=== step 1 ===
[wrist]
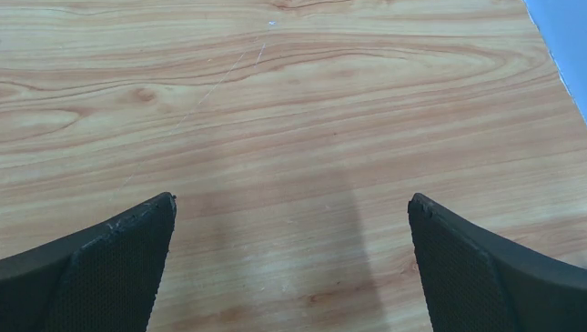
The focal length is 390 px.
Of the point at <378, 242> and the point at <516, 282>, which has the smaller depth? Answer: The point at <516, 282>.
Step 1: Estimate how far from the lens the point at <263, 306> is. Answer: 0.174 m.
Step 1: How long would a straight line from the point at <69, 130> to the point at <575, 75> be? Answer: 0.342 m.
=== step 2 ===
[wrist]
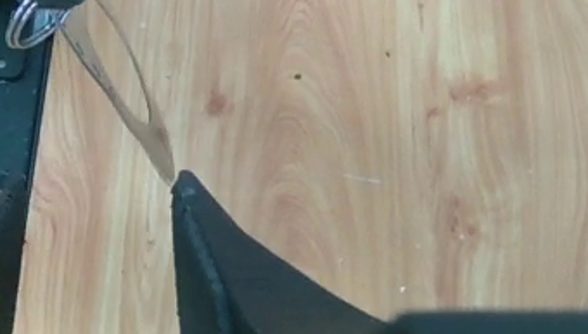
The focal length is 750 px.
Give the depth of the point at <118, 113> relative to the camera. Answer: 0.483 m.
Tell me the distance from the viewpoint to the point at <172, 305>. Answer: 0.463 m.
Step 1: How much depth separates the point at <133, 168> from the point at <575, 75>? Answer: 0.105 m.
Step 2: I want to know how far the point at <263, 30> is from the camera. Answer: 0.513 m.
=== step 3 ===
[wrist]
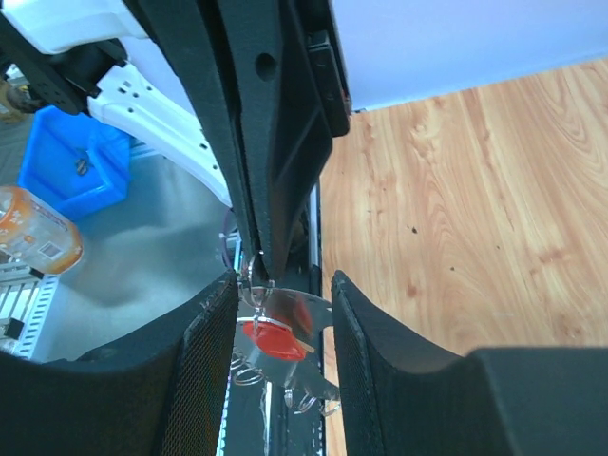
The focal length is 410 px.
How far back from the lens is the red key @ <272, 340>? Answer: 0.175 m.
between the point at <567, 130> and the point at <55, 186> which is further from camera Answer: The point at <55, 186>.
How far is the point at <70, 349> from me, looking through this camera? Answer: 0.615 m.
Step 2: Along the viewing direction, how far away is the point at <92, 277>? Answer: 0.458 m.
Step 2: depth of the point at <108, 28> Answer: 0.495 m.
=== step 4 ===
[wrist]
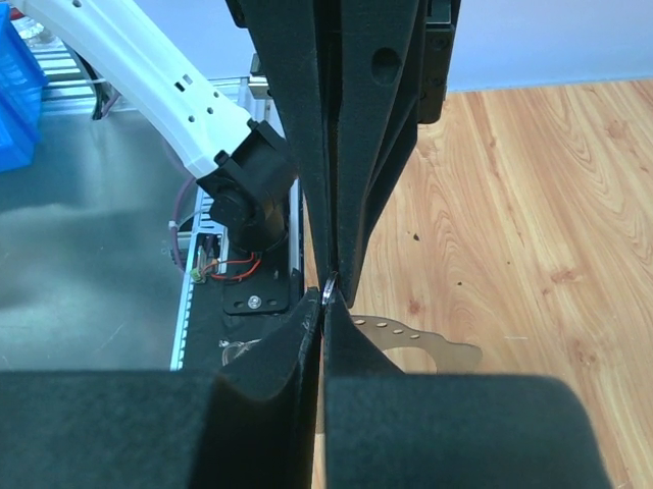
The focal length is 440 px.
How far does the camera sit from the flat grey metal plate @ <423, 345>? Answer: 0.434 m.
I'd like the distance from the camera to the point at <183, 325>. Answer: 0.462 m.
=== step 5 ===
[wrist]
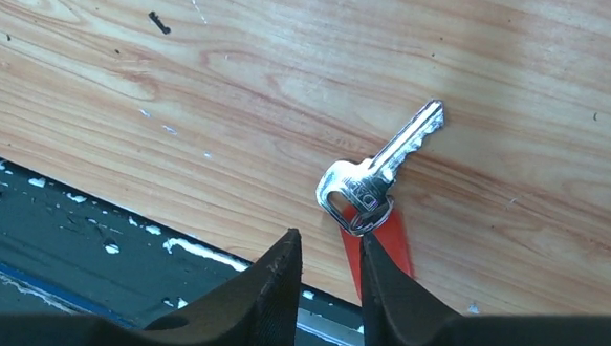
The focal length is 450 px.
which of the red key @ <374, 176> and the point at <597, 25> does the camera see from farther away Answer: The red key @ <374, 176>.
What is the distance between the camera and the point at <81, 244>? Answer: 0.214 m.
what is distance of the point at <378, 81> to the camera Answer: 0.135 m.
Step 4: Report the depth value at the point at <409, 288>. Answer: 0.471 m.
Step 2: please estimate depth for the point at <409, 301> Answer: 0.487 m.
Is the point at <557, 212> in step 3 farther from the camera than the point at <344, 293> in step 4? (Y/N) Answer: Y.
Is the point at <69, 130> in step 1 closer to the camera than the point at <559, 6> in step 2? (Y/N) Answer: Y.
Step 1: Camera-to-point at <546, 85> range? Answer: 0.249 m.
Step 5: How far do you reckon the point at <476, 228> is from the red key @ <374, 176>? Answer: 0.037 m.
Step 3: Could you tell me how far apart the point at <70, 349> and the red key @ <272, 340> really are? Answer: 0.573 m.
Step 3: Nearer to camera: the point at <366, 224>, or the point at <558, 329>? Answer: The point at <558, 329>.
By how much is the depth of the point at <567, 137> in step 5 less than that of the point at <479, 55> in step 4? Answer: 0.541 m.
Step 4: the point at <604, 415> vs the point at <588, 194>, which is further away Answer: The point at <588, 194>.
